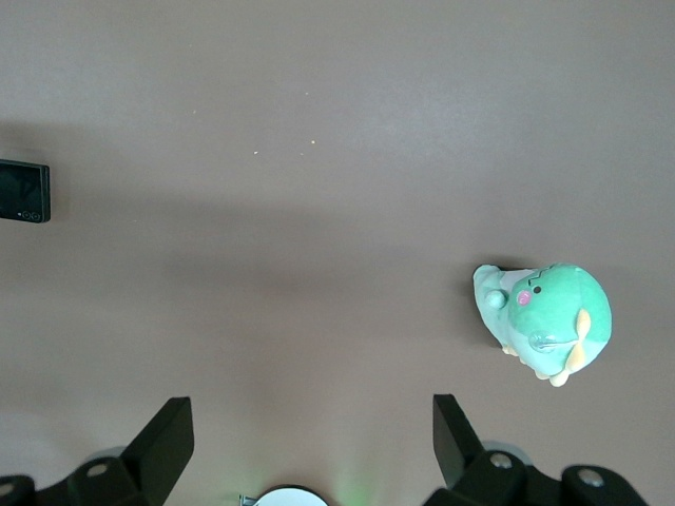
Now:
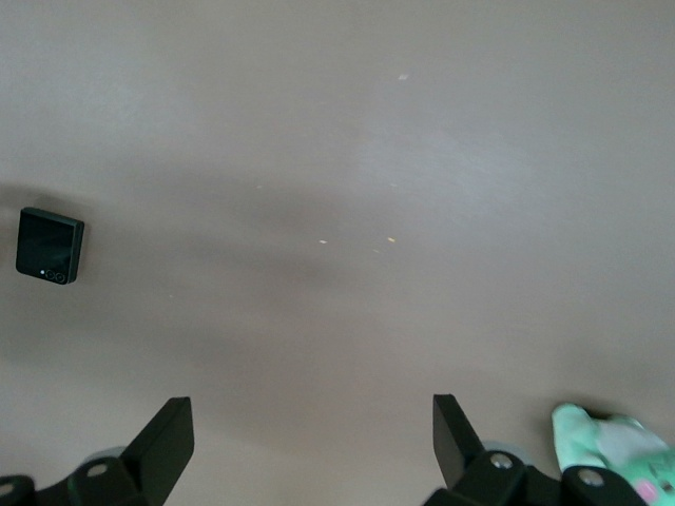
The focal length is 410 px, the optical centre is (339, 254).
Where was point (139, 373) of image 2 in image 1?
[119, 293]
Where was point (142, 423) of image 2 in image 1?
[129, 337]
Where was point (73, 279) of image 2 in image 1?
[48, 218]
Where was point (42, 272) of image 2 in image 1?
[19, 214]
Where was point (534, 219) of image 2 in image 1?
[430, 106]
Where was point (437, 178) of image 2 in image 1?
[343, 81]
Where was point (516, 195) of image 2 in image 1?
[412, 87]
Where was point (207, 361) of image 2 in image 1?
[174, 273]
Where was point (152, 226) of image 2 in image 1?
[108, 159]
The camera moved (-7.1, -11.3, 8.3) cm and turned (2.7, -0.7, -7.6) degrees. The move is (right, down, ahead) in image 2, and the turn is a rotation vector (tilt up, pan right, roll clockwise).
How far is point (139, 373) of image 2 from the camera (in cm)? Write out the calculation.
Match in image 1: (119, 293)
Lens distortion: small
Corrected for the turn = (119, 293) rotated by (-2.7, 0.7, 7.6) degrees = (120, 283)
Parallax in y = 283 − 373 = -90 px
Pixels from centre = 283 − 254 = 29 px
Depth = (focal length × move down − pixels from centre × move ahead) / parallax = (410 × (-11.3) − 29 × 8.3) / (-90) = (-4633 − 240.7) / (-90) = -4873.7 / (-90) = 54.2 cm
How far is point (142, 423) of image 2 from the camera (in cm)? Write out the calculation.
Match in image 1: (129, 337)
Lens distortion: small
Corrected for the turn = (129, 337) rotated by (-2.7, 0.7, 7.6) degrees = (123, 328)
Parallax in y = 328 − 423 = -95 px
Pixels from centre = 328 − 254 = 74 px
Depth = (focal length × move down − pixels from centre × move ahead) / parallax = (410 × (-11.3) − 74 × 8.3) / (-95) = (-4633 − 614.2) / (-95) = -5247.2 / (-95) = 55.2 cm
